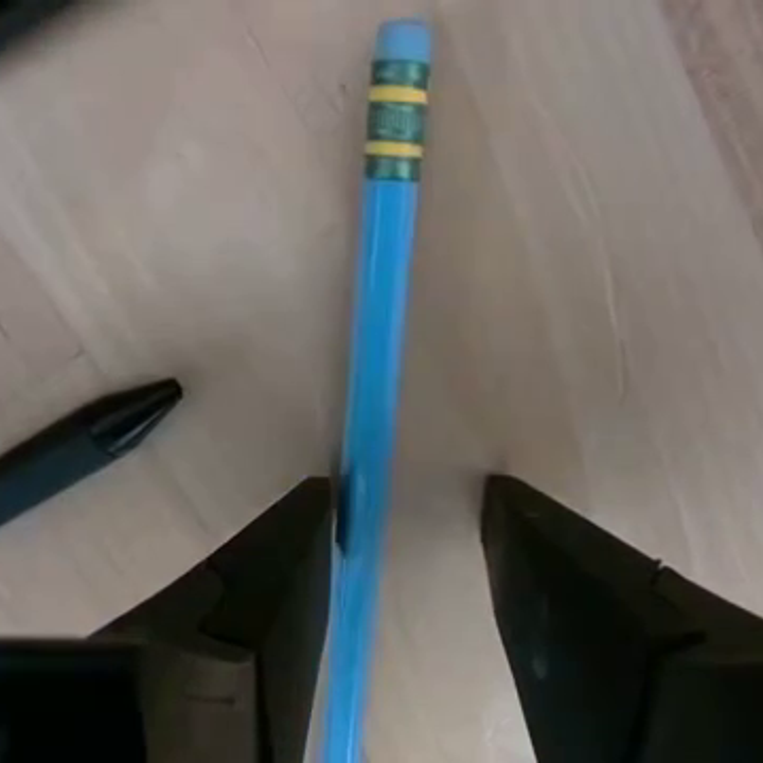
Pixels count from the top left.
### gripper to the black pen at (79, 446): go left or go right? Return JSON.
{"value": "left"}

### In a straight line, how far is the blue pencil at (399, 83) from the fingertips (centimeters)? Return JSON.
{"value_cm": 6.2}

